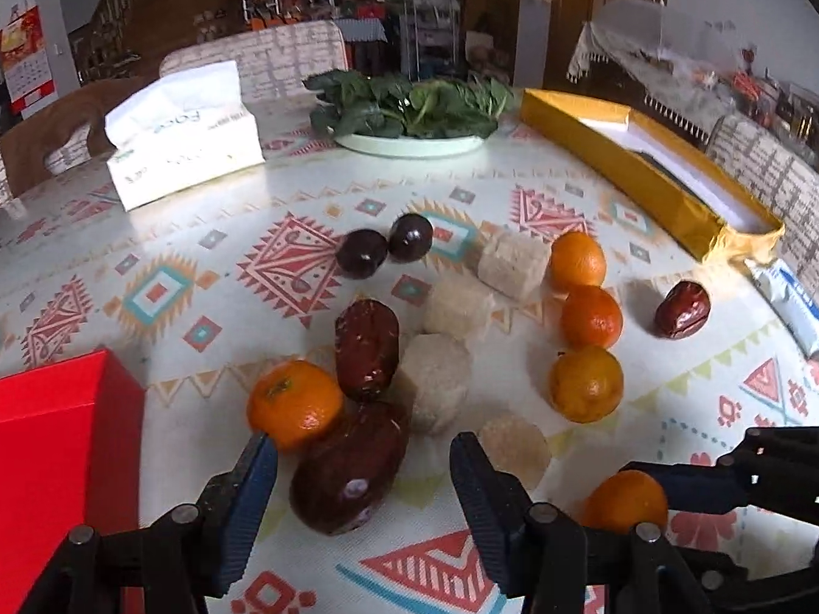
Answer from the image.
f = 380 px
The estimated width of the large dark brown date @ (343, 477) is 26 mm.
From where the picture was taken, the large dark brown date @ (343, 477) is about 105 mm away.
